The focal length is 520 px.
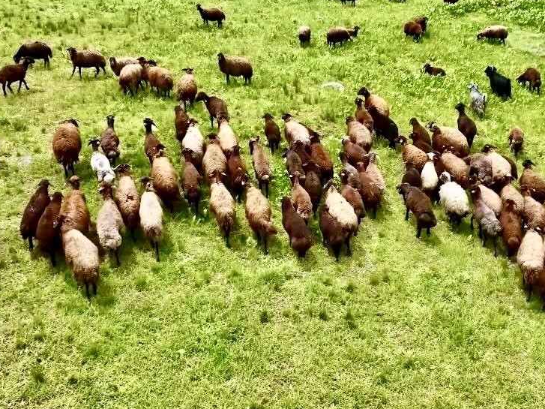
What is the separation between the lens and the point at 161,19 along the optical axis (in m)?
28.9

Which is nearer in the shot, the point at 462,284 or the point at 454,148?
the point at 462,284

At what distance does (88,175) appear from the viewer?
1594 cm

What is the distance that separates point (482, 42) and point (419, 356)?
22.2m

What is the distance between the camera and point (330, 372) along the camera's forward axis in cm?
1029

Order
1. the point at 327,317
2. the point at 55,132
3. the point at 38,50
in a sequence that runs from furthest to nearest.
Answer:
the point at 38,50
the point at 55,132
the point at 327,317

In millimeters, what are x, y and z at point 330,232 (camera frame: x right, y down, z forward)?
(1473, 704, 13085)

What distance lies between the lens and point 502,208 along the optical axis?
13.9m

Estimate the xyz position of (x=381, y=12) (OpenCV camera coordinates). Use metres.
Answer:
(6.70, -11.77, 31.82)

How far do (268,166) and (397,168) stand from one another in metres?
4.50

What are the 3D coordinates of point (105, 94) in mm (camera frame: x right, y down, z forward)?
(-6469, -4277, 20681)

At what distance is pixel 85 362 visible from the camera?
10.4 metres

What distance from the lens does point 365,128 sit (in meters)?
18.0

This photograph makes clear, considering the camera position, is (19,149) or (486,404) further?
(19,149)

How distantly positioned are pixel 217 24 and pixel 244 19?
5.67 ft

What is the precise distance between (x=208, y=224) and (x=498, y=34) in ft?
70.3

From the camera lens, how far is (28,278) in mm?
12193

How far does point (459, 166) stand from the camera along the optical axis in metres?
15.8

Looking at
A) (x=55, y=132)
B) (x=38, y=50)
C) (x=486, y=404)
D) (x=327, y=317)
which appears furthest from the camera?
(x=38, y=50)

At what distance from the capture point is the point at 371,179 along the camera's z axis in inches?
593

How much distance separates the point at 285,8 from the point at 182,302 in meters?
24.4

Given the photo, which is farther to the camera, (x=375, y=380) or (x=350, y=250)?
(x=350, y=250)

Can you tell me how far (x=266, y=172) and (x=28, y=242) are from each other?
656 cm
